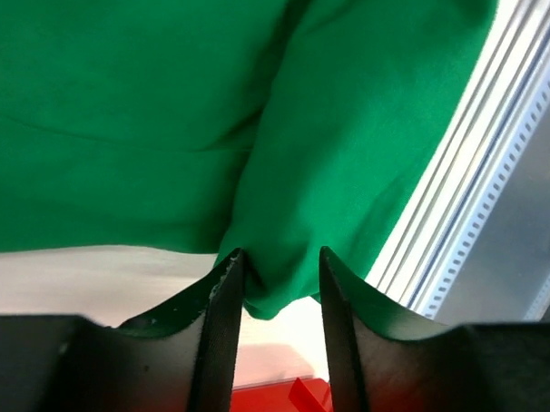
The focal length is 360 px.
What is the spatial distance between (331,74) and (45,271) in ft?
0.491

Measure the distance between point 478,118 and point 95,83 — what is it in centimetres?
29.4

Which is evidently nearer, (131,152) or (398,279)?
(131,152)

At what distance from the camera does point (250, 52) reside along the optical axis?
16.2 centimetres

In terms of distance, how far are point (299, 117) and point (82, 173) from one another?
0.092m

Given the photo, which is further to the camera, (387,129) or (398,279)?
(398,279)

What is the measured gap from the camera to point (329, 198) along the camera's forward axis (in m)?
0.151

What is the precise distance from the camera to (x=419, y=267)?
333mm

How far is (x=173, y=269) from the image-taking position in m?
0.192

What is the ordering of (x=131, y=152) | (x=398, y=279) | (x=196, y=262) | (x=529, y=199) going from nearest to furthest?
(x=131, y=152)
(x=196, y=262)
(x=398, y=279)
(x=529, y=199)

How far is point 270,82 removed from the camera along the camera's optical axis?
17.4 cm

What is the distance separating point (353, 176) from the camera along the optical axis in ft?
0.499

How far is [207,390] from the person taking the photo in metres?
0.078

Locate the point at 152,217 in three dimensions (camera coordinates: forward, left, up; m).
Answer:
(0.171, 0.058, -0.005)

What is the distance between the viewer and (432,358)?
4.2 centimetres

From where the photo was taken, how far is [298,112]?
15.0 centimetres

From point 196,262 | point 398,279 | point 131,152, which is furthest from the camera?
point 398,279

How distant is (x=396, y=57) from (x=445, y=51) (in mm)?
21

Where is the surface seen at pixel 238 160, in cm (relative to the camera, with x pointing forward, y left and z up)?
(17.9, 1.8, 2.3)

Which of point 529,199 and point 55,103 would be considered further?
point 529,199

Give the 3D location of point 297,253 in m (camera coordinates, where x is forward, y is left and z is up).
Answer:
(0.152, -0.010, -0.020)

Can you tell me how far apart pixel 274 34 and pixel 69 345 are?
16.1 cm
